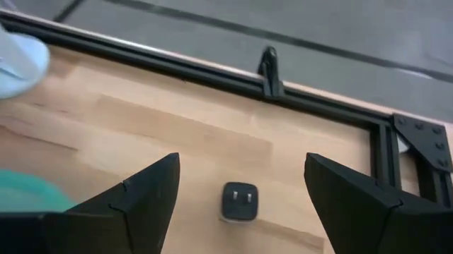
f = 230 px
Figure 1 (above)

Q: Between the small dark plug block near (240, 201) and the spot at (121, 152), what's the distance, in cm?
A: 14.5 centimeters
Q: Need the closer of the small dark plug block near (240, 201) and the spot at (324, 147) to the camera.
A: The small dark plug block near (240, 201)
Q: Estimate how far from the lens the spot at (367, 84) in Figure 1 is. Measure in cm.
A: 116.4 centimeters
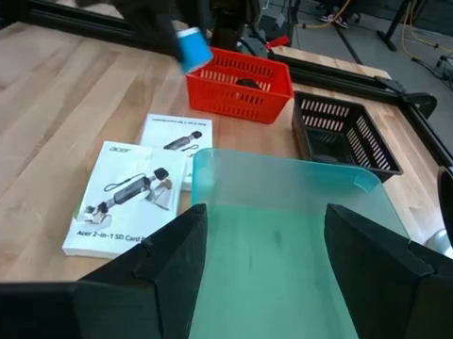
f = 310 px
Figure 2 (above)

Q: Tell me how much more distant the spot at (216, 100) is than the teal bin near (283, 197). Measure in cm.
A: 10.8 centimeters
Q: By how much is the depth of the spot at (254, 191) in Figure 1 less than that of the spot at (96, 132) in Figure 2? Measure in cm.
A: 17.1 centimeters
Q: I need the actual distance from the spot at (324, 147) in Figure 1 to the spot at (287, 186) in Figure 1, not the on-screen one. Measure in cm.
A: 7.0 centimeters
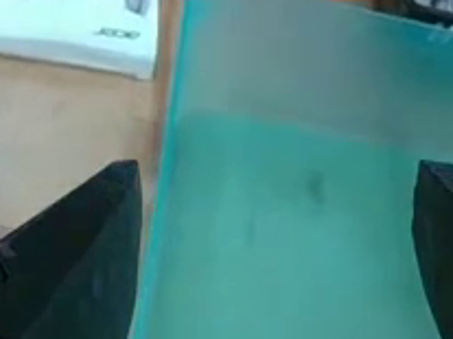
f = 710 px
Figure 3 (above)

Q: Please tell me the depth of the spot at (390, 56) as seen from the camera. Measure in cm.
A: 30.0 centimeters
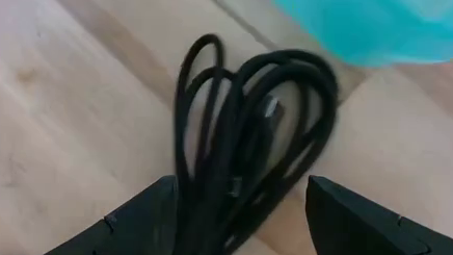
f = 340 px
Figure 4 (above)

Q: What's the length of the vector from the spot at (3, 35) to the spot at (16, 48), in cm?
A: 0.9 centimeters
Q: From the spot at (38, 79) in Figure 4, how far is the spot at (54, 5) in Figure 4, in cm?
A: 3.3 centimeters
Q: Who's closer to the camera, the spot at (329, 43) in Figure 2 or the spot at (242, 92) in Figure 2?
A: The spot at (242, 92) in Figure 2
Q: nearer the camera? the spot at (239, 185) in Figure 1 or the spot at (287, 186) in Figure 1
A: The spot at (239, 185) in Figure 1
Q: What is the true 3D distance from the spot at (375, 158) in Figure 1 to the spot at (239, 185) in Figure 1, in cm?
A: 17.9 centimeters
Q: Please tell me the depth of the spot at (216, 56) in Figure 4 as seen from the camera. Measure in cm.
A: 13.4 centimeters
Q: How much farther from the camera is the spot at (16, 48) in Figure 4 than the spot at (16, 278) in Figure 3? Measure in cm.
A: 7.4 centimeters
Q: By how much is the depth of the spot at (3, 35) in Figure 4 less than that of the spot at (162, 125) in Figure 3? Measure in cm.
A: 16.2 centimeters
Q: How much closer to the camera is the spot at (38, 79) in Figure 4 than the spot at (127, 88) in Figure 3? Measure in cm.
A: 17.3 centimeters
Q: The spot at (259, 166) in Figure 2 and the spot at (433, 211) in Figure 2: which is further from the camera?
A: The spot at (433, 211) in Figure 2
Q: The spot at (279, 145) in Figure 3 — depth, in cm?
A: 31.7 centimeters
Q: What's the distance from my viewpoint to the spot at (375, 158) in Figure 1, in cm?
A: 27.0 centimeters
